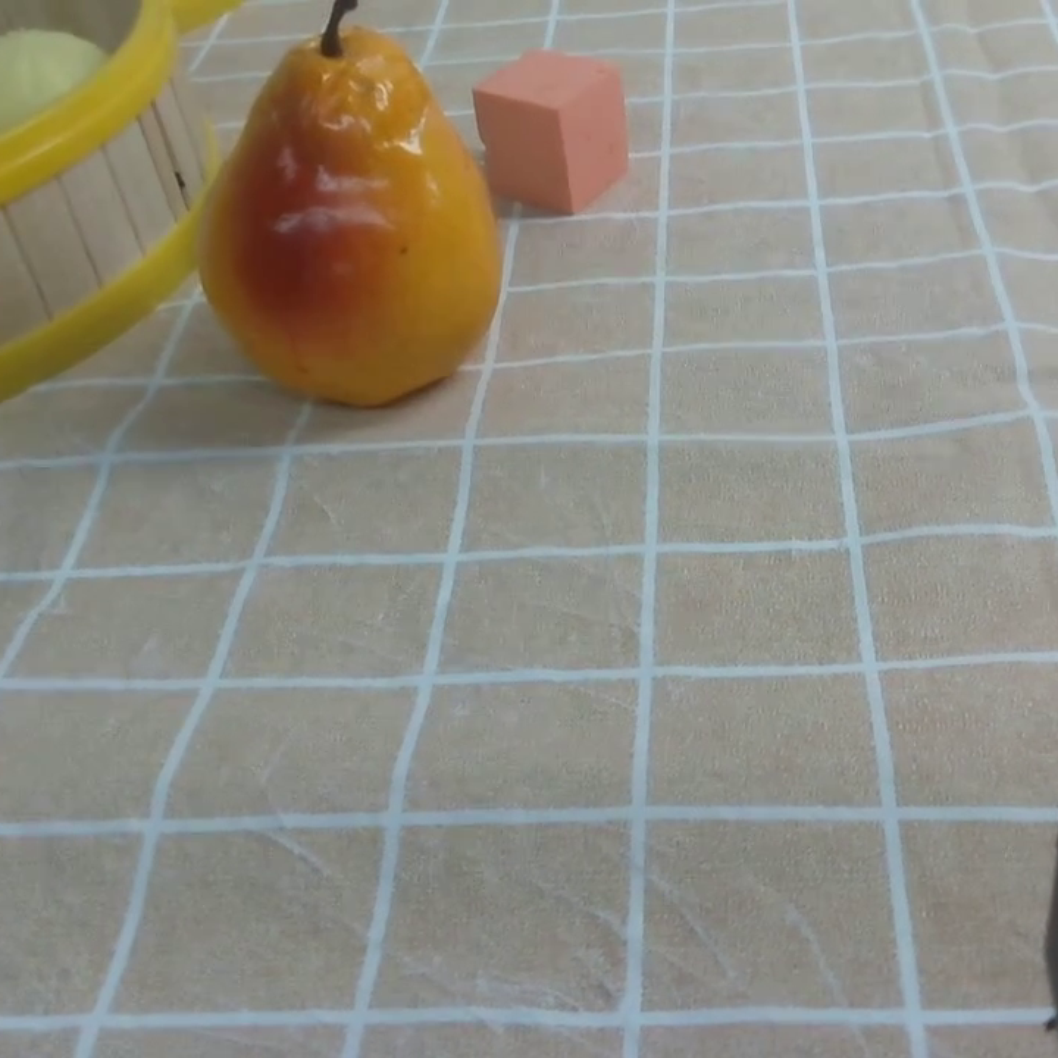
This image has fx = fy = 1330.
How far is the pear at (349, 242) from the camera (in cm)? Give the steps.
Actual span ≈ 8.5 cm
Endpoints: (257, 96), (438, 381)
Span in the image = √((438 − 257)² + (381 − 96)²) = 338 px
Depth = focal length × actual span / span in the image = 1330 × 8.5 / 338 = 33.4 cm
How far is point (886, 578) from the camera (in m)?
0.30
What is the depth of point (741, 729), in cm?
27.6
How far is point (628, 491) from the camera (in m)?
0.33
